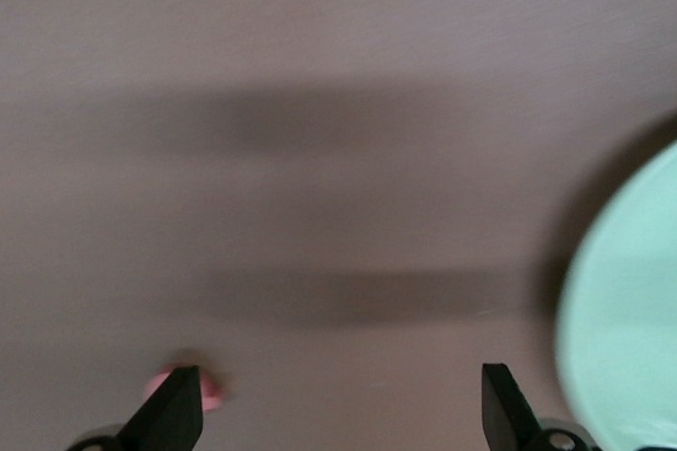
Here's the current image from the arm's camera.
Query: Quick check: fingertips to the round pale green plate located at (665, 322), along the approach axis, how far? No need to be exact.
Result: 6 centimeters
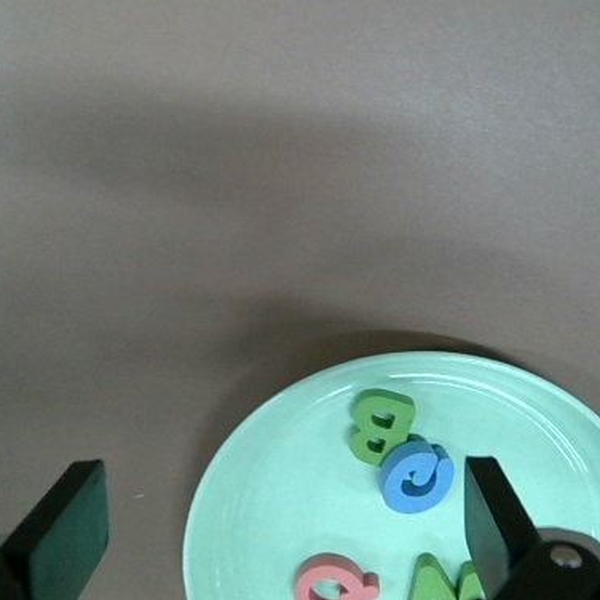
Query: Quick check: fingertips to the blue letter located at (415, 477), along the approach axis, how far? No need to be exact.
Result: 9 centimeters
